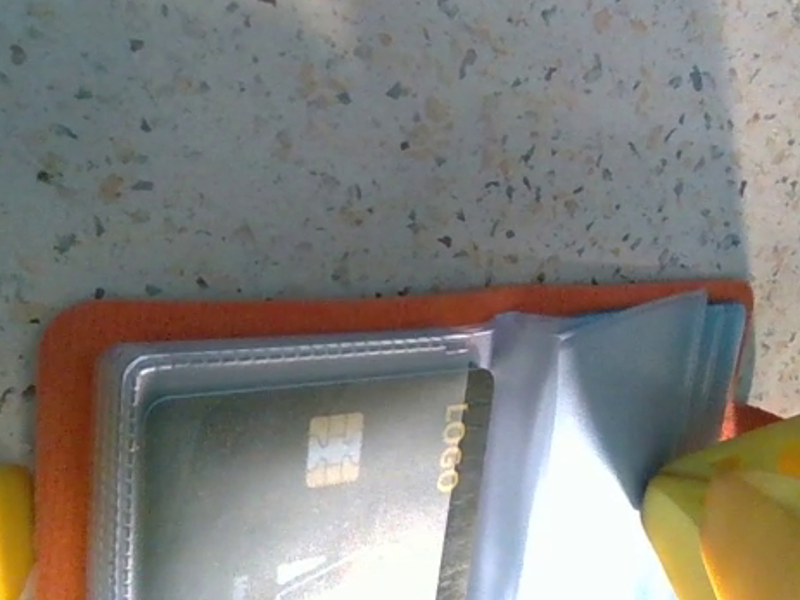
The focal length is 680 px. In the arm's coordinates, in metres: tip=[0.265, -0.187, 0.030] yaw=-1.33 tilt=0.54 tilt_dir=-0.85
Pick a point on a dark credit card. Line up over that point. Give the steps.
Dark credit card: pixel (310, 512)
Where the gripper would land: (340, 474)
Offset right in the image ≈ -0.004 m
Offset up in the image ≈ -0.005 m
Image right, in the arm's axes = (cos(yaw), sin(yaw)) = (cos(-1.33), sin(-1.33)) = (0.238, -0.971)
Image up, in the arm's axes = (-sin(yaw), cos(yaw)) = (0.971, 0.238)
Move = offset right × image right + offset up × image up = -0.004 × (0.238, -0.971) + (-0.005) × (0.971, 0.238) = (-0.006, 0.003) m
New position = tip + move = (0.265, -0.187) + (-0.006, 0.003) = (0.259, -0.184) m
Length of the move = √((-0.006)² + 0.003²) = 0.007 m
Lined up already (within 0.02 m)? 0.007 < 0.02, so yes
